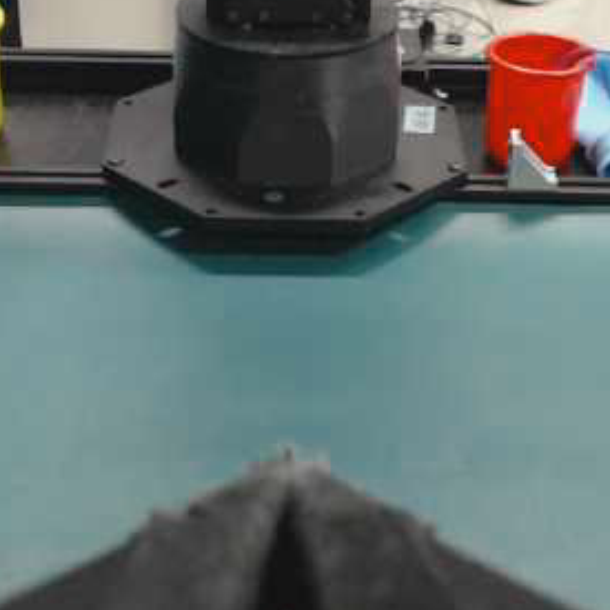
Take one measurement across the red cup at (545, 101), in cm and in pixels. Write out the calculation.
Physical size ≈ 5.4 cm
Opposite edges: (485, 98), (578, 104)
Size in pixels = √((578 − 485)² + (104 − 98)²) = 93 px
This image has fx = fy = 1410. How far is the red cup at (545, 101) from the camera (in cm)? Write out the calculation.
Depth = focal length × physical size ÷ size in pixels = 1410 × 5.4 ÷ 93 = 81.9 cm
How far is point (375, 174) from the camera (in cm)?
76.2
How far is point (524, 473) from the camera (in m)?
0.60
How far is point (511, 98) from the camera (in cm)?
81.6
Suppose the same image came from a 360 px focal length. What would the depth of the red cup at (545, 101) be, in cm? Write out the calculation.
Depth = focal length × physical size ÷ size in pixels = 360 × 5.4 ÷ 93 = 20.9 cm
